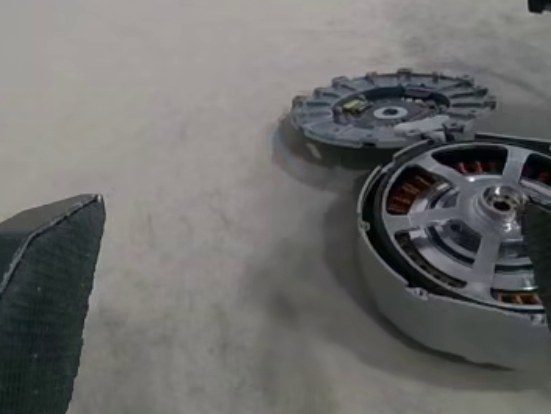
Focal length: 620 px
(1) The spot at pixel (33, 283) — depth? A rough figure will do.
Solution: 7 cm.
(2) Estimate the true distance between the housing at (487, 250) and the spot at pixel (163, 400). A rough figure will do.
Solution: 11 cm.
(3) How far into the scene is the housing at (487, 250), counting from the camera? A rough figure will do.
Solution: 20 cm.
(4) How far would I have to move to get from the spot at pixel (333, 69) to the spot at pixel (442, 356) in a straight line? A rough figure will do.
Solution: 17 cm.
